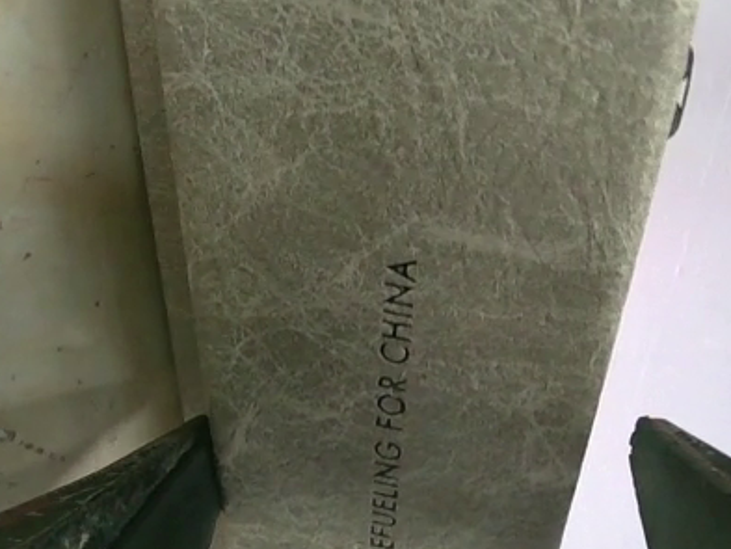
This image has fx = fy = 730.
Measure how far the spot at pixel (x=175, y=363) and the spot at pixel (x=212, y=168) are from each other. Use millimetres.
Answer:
About 65 mm
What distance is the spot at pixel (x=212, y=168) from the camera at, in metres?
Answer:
About 0.11 m
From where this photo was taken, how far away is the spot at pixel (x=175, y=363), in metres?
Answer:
About 0.16 m
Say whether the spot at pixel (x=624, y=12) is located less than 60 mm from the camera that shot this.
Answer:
No
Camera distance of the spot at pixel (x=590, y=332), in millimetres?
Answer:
About 105 mm
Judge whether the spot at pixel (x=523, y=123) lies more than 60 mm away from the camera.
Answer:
Yes
